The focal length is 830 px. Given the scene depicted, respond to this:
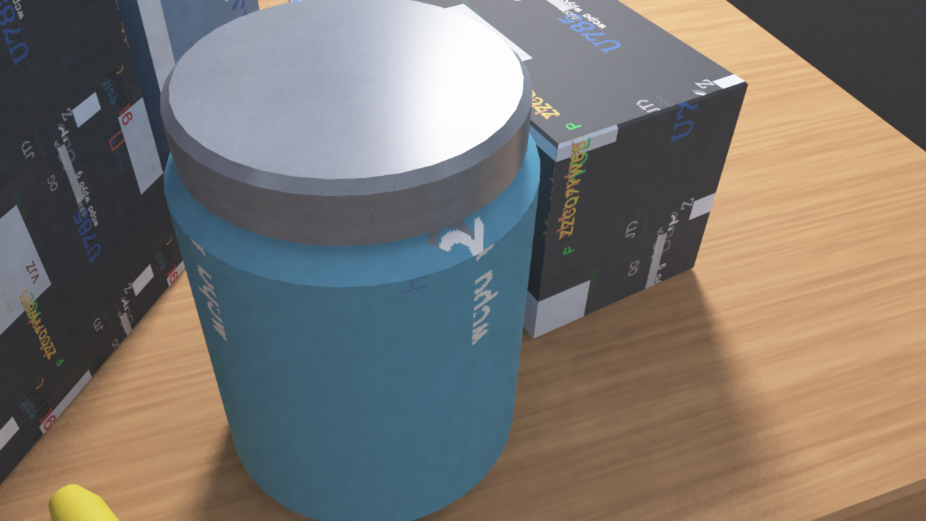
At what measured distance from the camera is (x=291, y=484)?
0.20 meters

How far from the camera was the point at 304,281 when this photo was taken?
0.15 meters

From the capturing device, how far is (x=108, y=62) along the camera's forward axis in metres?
0.21

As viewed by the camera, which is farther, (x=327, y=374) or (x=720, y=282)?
(x=720, y=282)

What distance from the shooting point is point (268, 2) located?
0.42 metres

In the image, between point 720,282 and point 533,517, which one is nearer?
point 533,517

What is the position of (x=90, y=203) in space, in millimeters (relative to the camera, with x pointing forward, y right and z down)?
(222, -100, -15)

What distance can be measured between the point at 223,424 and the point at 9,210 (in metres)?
0.08

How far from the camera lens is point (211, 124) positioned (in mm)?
147

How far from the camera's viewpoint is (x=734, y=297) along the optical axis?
0.27 metres

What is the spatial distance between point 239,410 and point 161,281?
92 mm

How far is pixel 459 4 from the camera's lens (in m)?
0.26

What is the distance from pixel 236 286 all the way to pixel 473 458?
0.08 m

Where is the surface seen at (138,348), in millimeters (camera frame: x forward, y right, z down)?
(249, -98, 27)

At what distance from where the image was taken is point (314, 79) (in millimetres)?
159

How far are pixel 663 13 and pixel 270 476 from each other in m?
0.32

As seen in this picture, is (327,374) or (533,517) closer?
(327,374)
